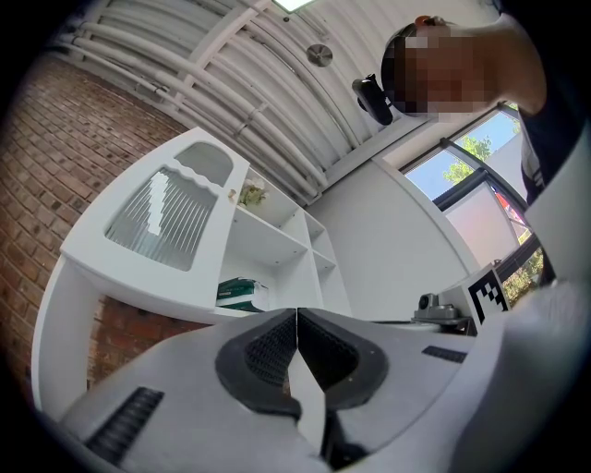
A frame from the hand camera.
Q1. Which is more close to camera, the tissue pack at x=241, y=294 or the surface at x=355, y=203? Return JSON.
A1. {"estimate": "tissue pack at x=241, y=294"}

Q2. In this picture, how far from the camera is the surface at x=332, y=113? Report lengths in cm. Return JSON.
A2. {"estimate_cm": 126}

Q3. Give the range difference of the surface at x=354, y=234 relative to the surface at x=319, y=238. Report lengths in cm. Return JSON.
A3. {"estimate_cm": 22}

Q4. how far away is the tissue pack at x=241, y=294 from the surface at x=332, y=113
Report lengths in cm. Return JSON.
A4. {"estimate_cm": 189}

